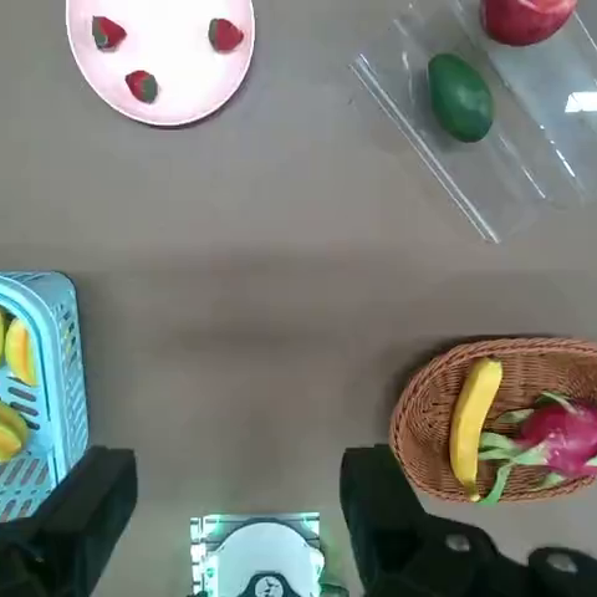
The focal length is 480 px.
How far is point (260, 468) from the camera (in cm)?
70.5
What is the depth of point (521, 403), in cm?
68.0
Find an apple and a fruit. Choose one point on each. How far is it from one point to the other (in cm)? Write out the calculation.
Apple: at (511, 21), depth ≈ 41.1 cm
Fruit: at (462, 100), depth ≈ 49.0 cm
Gap in the image plane ≈ 3.7 cm
Depth gap = 49.0 - 41.1 = 7.9 cm
Total distance = sqrt(gap in the image plane^2 + depth gap^2) = sqrt(3.7^2 + 7.9^2) = 8.7 cm
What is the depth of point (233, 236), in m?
0.600
